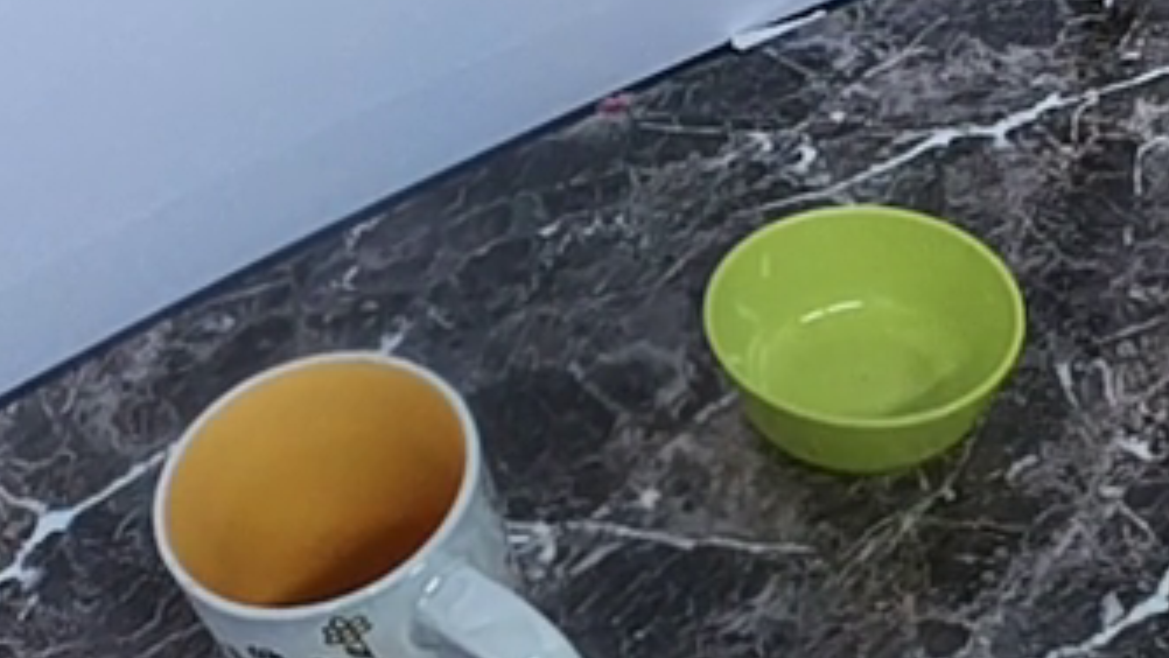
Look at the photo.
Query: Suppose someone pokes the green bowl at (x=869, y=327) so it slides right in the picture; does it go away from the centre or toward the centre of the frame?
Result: Away from the centre.
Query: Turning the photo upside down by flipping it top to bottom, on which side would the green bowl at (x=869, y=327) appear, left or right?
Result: Right.
